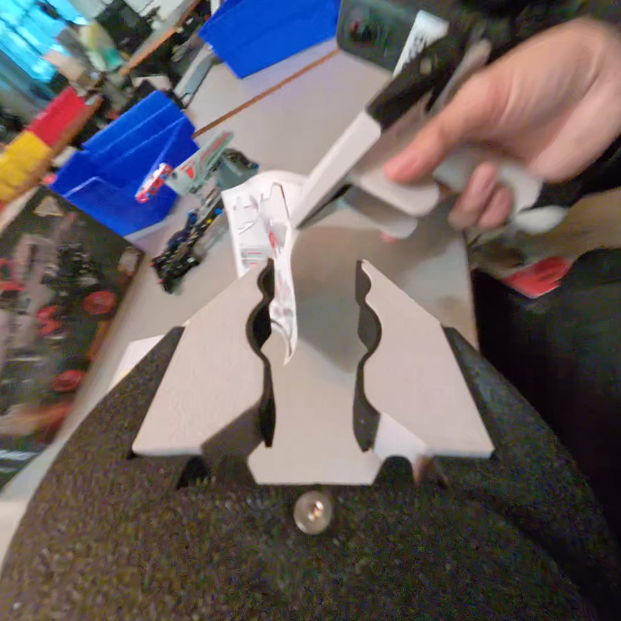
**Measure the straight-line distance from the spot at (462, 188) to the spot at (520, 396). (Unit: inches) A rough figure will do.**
6

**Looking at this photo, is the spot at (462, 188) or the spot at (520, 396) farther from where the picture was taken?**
spot at (462, 188)

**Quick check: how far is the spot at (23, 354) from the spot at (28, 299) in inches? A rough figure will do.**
2

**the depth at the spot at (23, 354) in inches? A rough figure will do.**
13

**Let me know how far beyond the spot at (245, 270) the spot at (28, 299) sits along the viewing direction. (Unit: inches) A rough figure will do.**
5

